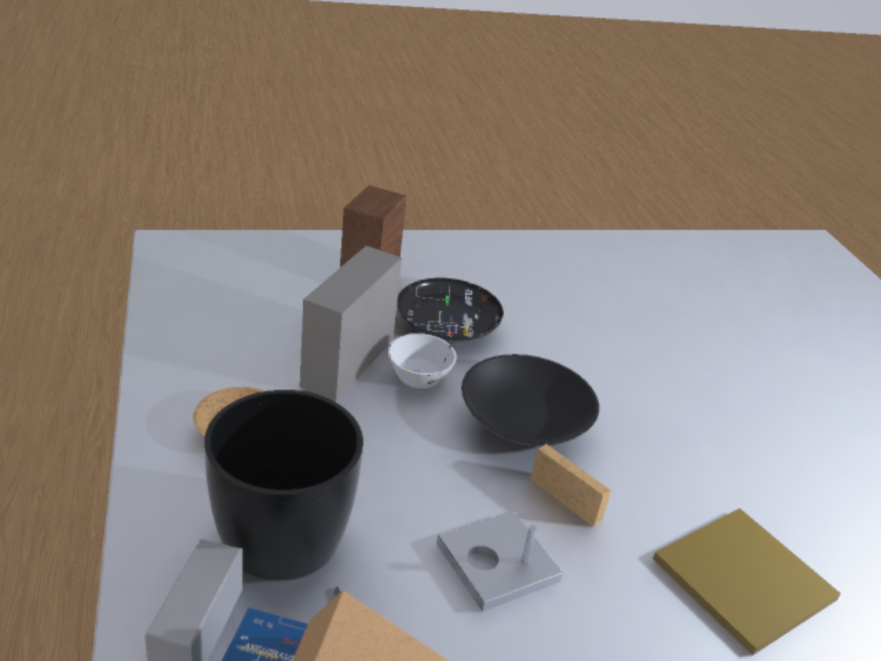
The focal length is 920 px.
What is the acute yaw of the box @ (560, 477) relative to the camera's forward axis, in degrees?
49
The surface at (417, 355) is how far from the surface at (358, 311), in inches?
4.2
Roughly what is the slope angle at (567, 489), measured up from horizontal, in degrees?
90
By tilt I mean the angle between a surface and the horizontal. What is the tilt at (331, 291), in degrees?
0
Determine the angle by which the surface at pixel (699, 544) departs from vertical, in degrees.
90
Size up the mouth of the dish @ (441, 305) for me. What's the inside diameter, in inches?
4.4
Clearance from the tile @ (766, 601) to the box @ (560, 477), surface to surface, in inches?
2.0
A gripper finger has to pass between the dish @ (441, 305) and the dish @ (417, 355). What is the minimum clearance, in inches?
0.8
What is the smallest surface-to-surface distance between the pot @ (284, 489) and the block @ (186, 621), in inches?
0.3
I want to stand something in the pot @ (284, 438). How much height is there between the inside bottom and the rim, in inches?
3.8
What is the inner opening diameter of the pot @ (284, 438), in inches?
4.1
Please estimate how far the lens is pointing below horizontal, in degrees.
34
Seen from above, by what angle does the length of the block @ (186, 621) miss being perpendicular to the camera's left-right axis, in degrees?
7
